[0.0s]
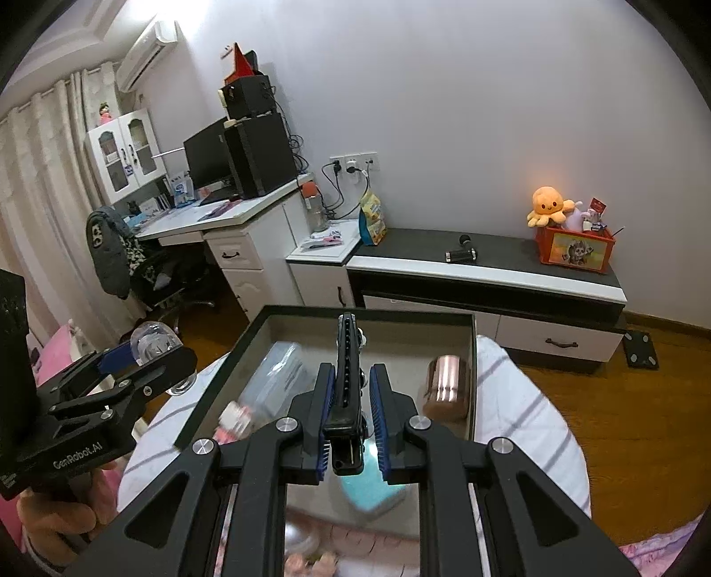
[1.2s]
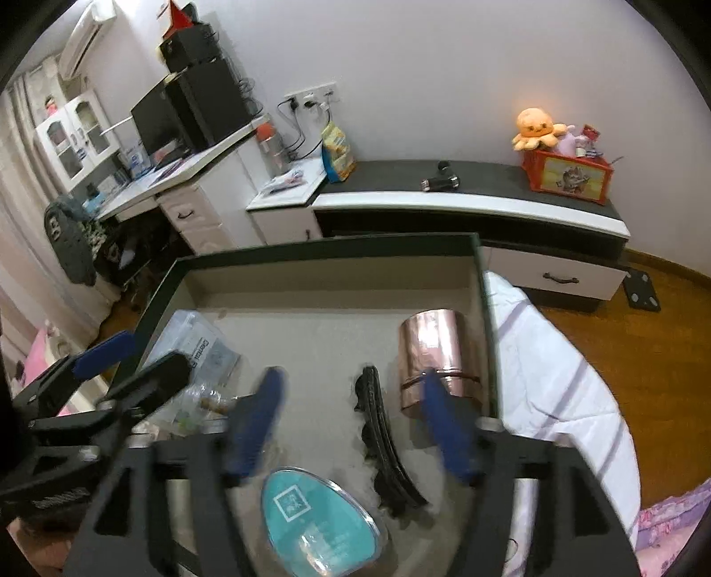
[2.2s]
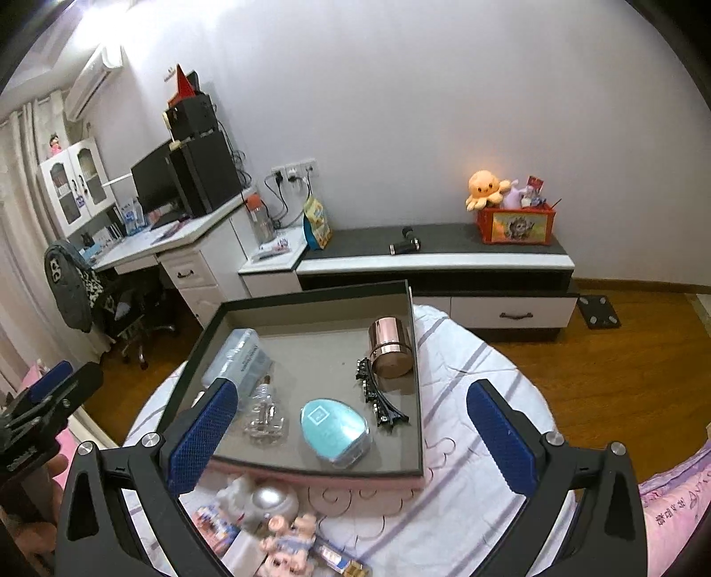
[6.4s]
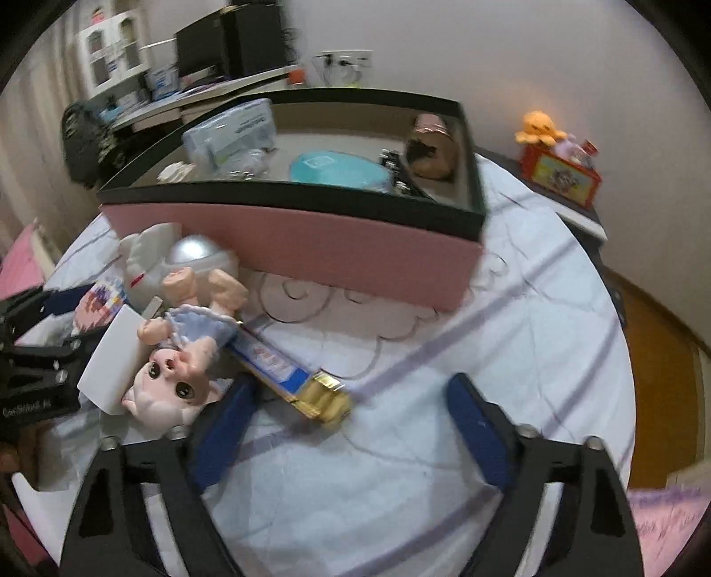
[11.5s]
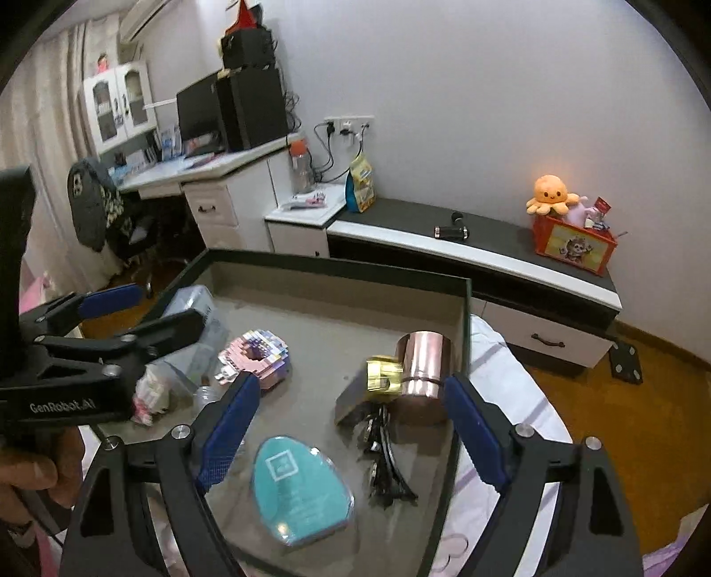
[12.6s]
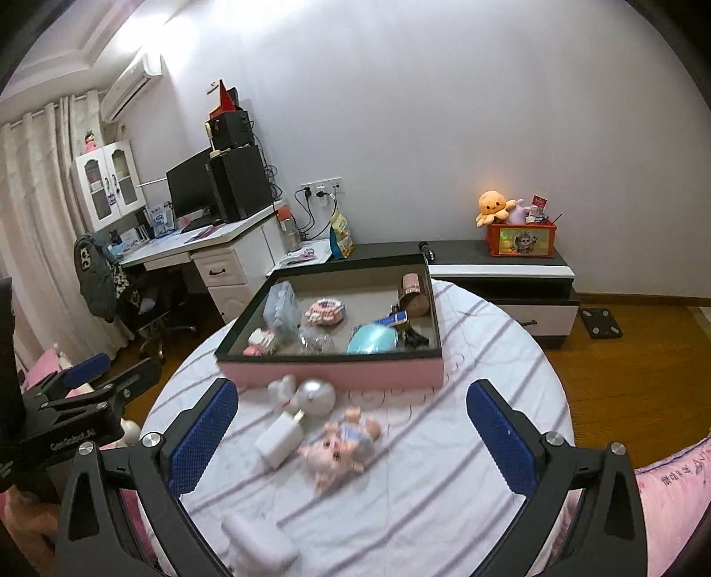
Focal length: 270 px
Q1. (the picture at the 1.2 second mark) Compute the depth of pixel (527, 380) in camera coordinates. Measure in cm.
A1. 14.8

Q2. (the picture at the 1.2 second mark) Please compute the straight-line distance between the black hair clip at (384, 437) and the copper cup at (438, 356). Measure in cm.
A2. 5.5

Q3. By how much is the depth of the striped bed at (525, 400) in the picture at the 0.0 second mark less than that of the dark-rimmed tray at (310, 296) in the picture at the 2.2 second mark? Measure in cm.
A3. 12.9

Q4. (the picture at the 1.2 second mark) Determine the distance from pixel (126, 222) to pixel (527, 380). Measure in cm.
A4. 194.0

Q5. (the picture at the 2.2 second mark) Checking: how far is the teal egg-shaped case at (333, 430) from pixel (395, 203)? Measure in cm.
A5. 118.8

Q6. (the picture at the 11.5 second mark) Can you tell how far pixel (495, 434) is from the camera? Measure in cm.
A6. 6.8

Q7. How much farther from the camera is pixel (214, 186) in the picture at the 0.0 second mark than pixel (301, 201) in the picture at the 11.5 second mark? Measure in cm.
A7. 42.0

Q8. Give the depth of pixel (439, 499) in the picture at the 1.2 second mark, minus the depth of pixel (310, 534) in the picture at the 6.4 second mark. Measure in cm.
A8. 4.4

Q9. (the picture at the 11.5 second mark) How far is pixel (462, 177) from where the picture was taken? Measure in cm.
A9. 98.3

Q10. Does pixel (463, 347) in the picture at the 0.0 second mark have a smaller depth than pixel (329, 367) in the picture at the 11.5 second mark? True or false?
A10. false

